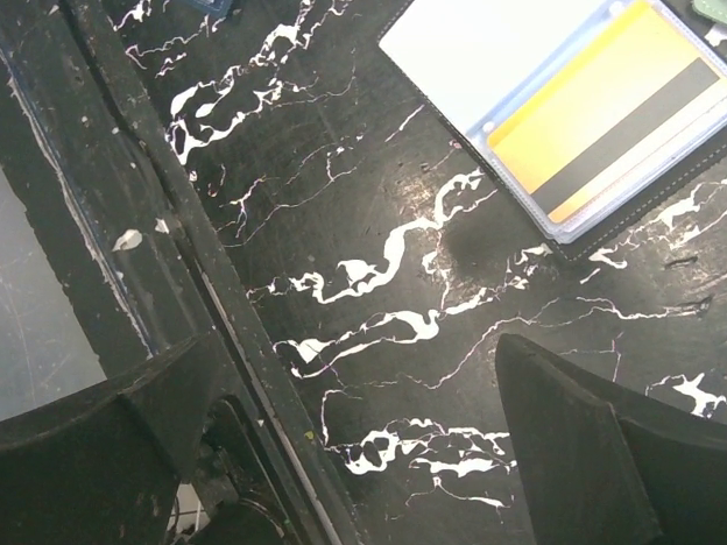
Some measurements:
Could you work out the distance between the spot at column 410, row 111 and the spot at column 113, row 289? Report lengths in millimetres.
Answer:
252 mm.
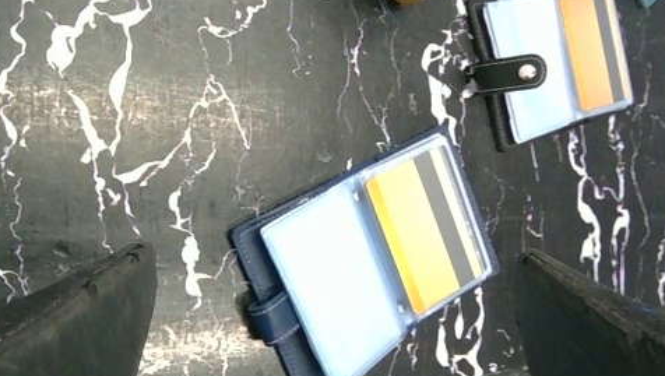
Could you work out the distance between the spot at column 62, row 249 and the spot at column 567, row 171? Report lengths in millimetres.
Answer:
348 mm.
